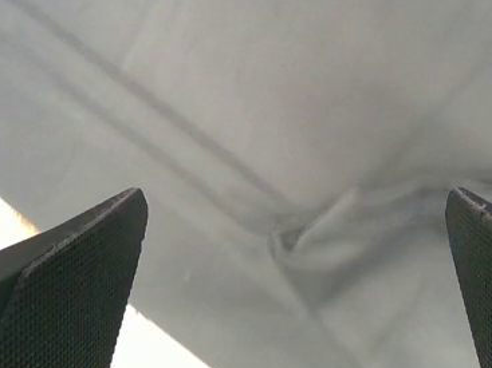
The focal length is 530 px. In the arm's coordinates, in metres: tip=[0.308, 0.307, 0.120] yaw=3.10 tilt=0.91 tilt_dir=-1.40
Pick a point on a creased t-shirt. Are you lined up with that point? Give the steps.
Creased t-shirt: at (282, 19)
Where the gripper would land if it went straight down: (355, 175)
Error right in the picture ≈ -0.036 m
Error up in the picture ≈ 0.077 m
Picture right, in the arm's axes = (cos(yaw), sin(yaw)) = (cos(3.10), sin(3.10)) = (-0.999, 0.042)
Picture up, in the arm's axes = (-sin(yaw), cos(yaw)) = (-0.042, -0.999)
Move = error right × picture right + error up × picture up = -0.036 × (-0.999, 0.042) + 0.077 × (-0.042, -0.999) = (0.033, -0.078) m
Goal = tip + move = (0.308, 0.307) + (0.033, -0.078) = (0.341, 0.229) m
Length of the move = √(0.033² + (-0.078)²) = 0.085 m
Lined up (within 0.02 m)? 0.085 ≥ 0.02, so no
